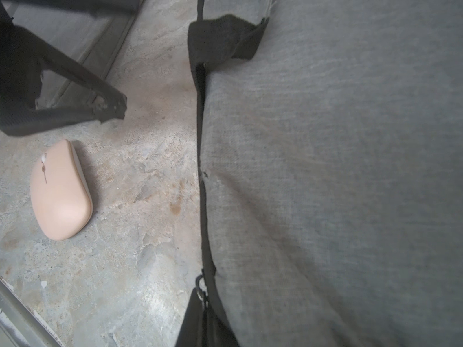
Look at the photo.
Is a pink mouse visible? True or false? true
